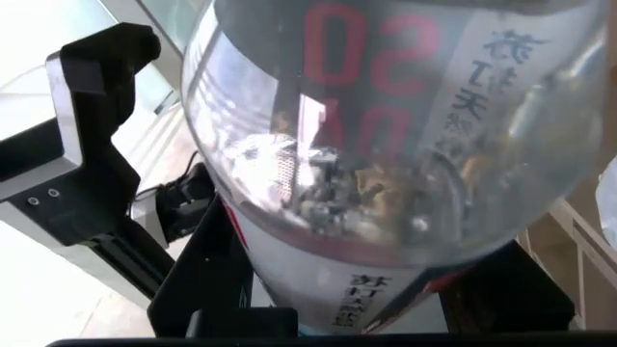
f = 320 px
**Question:** How far into the scene is pixel (586, 292), counting from the camera?
**Answer:** about 0.767 meters

**Question:** How far into the scene is pixel (614, 224), counting from the camera?
**Answer:** about 0.455 meters

